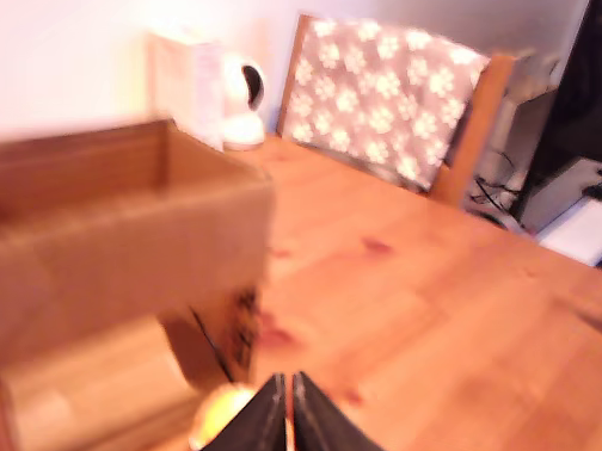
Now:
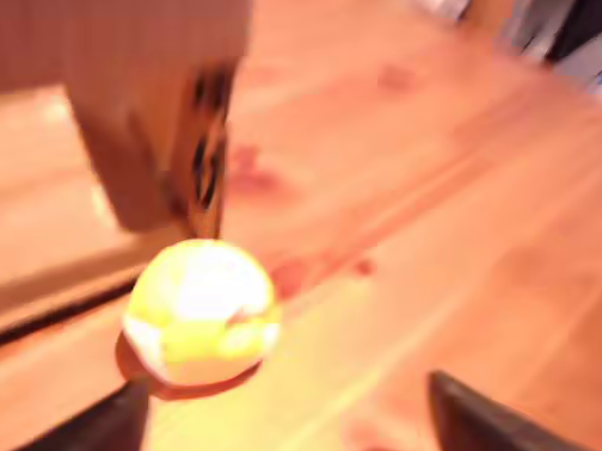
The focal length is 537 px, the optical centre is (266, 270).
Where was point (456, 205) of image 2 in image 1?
[422, 347]
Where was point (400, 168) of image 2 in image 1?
[380, 320]
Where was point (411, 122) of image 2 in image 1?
[388, 282]
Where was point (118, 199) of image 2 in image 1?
[184, 360]
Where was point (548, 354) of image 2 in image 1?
out of view
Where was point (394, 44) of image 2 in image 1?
[376, 219]
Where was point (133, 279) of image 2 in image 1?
[195, 415]
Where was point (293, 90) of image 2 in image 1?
[299, 263]
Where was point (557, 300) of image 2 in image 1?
[495, 416]
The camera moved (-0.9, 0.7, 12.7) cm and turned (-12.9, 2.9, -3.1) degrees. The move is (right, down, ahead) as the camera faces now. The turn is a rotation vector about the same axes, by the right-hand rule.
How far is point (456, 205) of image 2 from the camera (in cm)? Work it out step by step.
In image 1: (422, 347)
Lens distortion: small
With the camera's turn undone = (422, 347) rotated by (12.9, -2.9, 3.1) degrees = (391, 233)
Shift in x = 391 - 456 = -65 px
Pixels from centre = 391 - 266 = 125 px
Depth = (focal length * move right - pixels from centre * move ahead) / shift = (537 * (-0.9) - 125 * 12.7) / (-65) = (-483.3 - 1587.5) / (-65) = -2070.8 / (-65) = 31.9 cm
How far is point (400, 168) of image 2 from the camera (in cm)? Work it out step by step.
In image 1: (380, 320)
Lens distortion: small
With the camera's turn undone = (380, 320) rotated by (12.9, -2.9, 3.1) degrees = (353, 204)
Shift in x = 353 - 400 = -47 px
Pixels from centre = 353 - 266 = 87 px
Depth = (focal length * move right - pixels from centre * move ahead) / shift = (537 * (-0.9) - 87 * 12.7) / (-47) = (-483.3 - 1104.9) / (-47) = -1588.2 / (-47) = 33.8 cm
